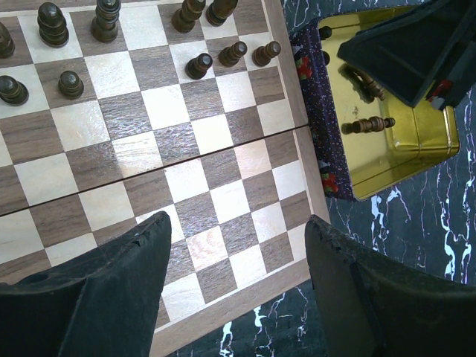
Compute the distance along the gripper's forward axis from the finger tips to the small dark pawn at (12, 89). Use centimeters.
Something like 7.4 cm.
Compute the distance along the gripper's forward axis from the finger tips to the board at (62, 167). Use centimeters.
Something like 6.3 cm.
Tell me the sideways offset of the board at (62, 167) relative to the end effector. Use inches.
For the board at (62, 167): 4.7 in to the left.
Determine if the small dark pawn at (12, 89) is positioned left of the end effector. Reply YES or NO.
YES
